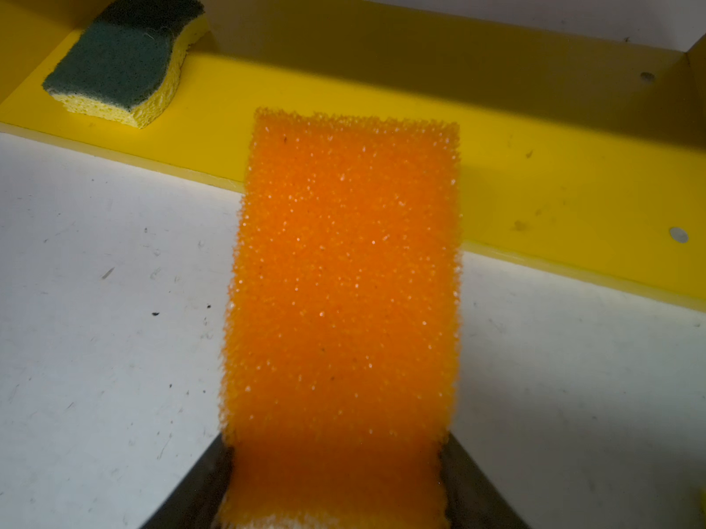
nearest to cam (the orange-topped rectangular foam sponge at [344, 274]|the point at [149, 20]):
The orange-topped rectangular foam sponge at [344, 274].
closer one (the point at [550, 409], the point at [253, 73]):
The point at [550, 409].
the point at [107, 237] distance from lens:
0.180 meters.
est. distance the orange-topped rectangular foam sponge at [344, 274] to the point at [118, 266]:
0.168 meters.
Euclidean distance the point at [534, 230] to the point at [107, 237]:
0.260 meters.
